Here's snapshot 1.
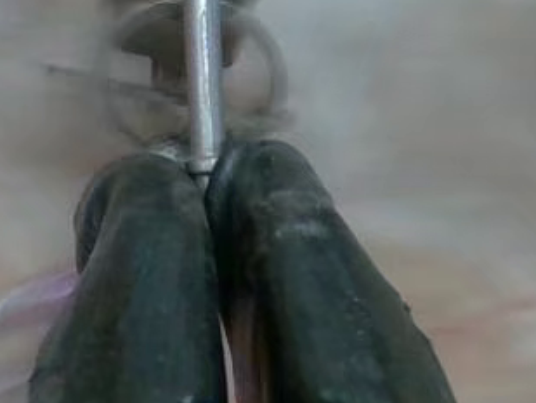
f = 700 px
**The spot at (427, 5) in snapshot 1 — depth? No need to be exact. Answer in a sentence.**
The distance between the lens and the spot at (427, 5) in snapshot 1 is 152 mm.

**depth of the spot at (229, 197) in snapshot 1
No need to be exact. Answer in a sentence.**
Relative to the camera, the spot at (229, 197) in snapshot 1 sits at a depth of 82 mm.

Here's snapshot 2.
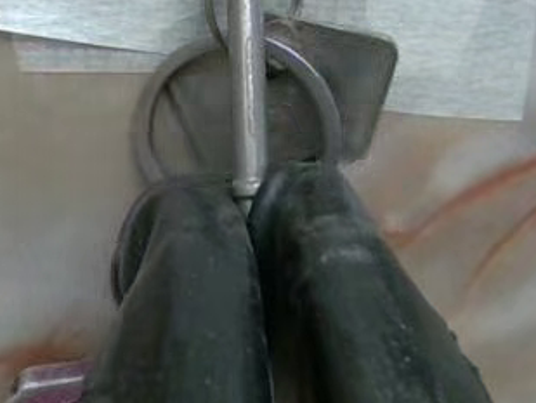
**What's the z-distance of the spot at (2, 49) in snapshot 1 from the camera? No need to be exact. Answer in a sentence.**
The spot at (2, 49) in snapshot 1 has a depth from the camera of 135 mm.

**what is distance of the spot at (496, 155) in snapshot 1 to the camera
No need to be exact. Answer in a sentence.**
The distance from the camera to the spot at (496, 155) in snapshot 1 is 177 mm.

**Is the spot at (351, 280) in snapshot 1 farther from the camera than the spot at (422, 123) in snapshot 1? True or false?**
False

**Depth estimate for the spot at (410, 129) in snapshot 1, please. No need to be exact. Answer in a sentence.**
The spot at (410, 129) in snapshot 1 is at a depth of 168 mm.

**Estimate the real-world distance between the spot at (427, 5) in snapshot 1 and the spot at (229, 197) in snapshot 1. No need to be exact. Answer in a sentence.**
distance from the spot at (427, 5) in snapshot 1 to the spot at (229, 197) in snapshot 1 is roughly 90 mm

